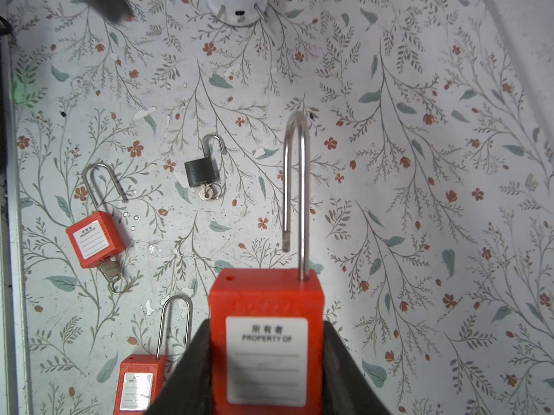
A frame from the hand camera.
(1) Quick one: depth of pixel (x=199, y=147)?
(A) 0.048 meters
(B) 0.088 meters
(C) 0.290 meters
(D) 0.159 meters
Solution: C
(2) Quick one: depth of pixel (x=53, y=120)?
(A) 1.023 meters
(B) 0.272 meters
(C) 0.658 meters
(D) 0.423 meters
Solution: B
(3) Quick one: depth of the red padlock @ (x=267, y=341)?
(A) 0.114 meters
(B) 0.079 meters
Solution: B
